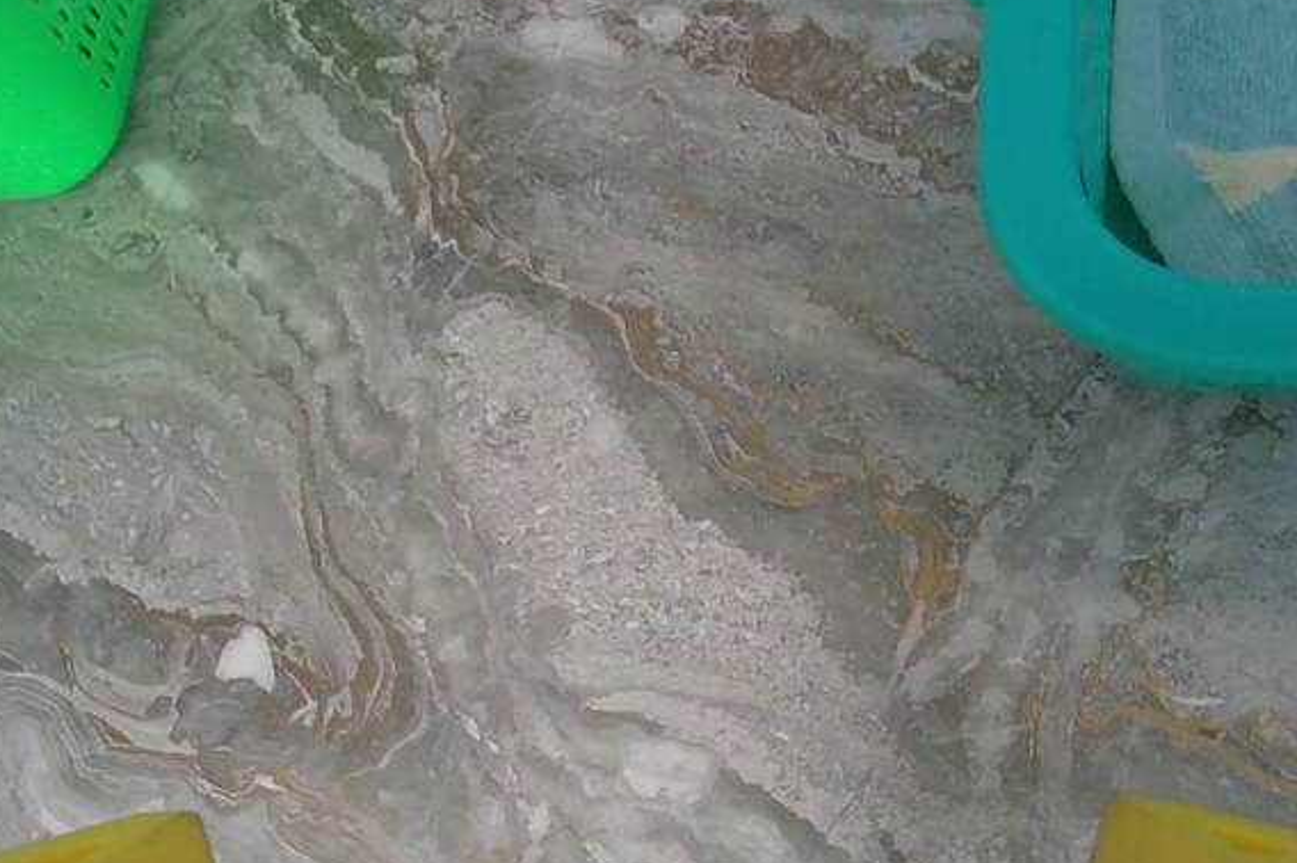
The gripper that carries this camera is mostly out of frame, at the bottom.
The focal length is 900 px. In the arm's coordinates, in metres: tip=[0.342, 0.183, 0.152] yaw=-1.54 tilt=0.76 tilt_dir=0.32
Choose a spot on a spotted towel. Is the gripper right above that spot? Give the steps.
Spotted towel: pixel (1261, 126)
Where the gripper would land: (801, 799)
Gap right in the picture ≈ 0.123 m
Gap up in the picture ≈ 0.154 m
Picture right, in the arm's axes = (cos(yaw), sin(yaw)) = (cos(-1.54), sin(-1.54)) = (0.031, -1.000)
Picture up, in the arm's axes = (-sin(yaw), cos(yaw)) = (1.000, 0.031)
Move = gap right * picture right + gap up * picture up = 0.123 * (0.031, -1.000) + 0.154 * (1.000, 0.031) = (0.158, -0.118) m
Target = tip + move = (0.342, 0.183) + (0.158, -0.118) = (0.500, 0.065) m
Length of the move = sqrt(0.158^2 + (-0.118)^2) = 0.197 m
Lined up (within 0.02 m)? 0.197 >= 0.02, so no
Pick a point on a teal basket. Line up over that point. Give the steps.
Teal basket: pixel (1053, 215)
Where the gripper would land: (801, 799)
Gap right in the picture ≈ 0.054 m
Gap up in the picture ≈ 0.083 m
Picture right, in the arm's axes = (cos(yaw), sin(yaw)) = (cos(-1.54), sin(-1.54)) = (0.031, -1.000)
Picture up, in the arm's axes = (-sin(yaw), cos(yaw)) = (1.000, 0.031)
Move = gap right * picture right + gap up * picture up = 0.054 * (0.031, -1.000) + 0.083 * (1.000, 0.031) = (0.085, -0.051) m
Target = tip + move = (0.342, 0.183) + (0.085, -0.051) = (0.427, 0.132) m
Length of the move = sqrt(0.085^2 + (-0.051)^2) = 0.099 m
Lined up to begin with (within 0.02 m)? 0.099 >= 0.02, so no
